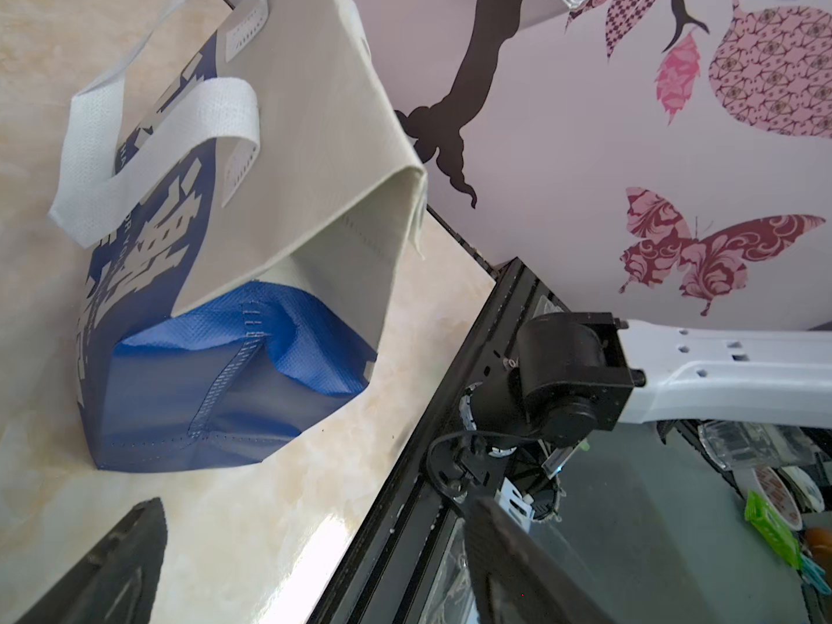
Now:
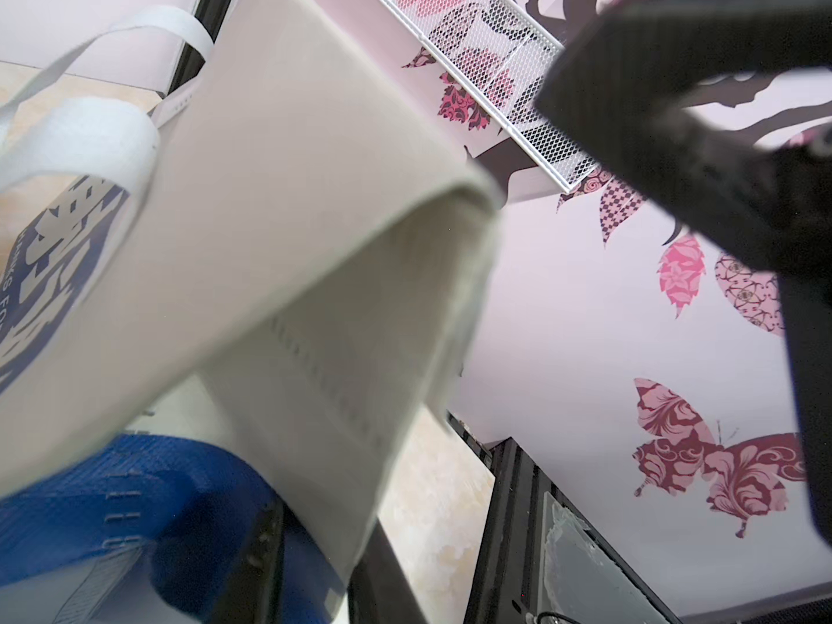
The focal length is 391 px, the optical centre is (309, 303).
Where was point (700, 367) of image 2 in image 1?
[686, 169]
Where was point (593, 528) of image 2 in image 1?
hidden
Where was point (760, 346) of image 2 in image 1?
[742, 140]
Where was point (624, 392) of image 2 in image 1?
[615, 202]
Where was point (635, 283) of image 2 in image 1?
[634, 94]
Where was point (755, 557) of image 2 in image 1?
[714, 330]
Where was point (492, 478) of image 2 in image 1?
[493, 282]
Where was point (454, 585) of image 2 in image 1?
[449, 339]
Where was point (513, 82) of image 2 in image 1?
out of view
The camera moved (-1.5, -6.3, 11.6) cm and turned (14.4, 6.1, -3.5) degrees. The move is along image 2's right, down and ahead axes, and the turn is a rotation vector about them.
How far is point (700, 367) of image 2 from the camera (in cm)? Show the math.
In image 1: (686, 169)
Lens distortion: small
Without the rotation = (686, 169) rotated by (-14.4, -6.1, 3.5) degrees = (603, 298)
Disparity in x = 603 − 700 = -97 px
Pixels from centre = 603 − 309 = 294 px
Depth = (focal length × move right − pixels from centre × move ahead) ÷ disparity = (391 × (-1.5) − 294 × 11.6) ÷ (-97) = (-586.5 − 3410.4) ÷ (-97) = -3996.9 ÷ (-97) = 41.2 cm
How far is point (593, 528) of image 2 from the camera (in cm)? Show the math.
In image 1: hidden, so can't triangulate
Depth ≈ 50.3 cm
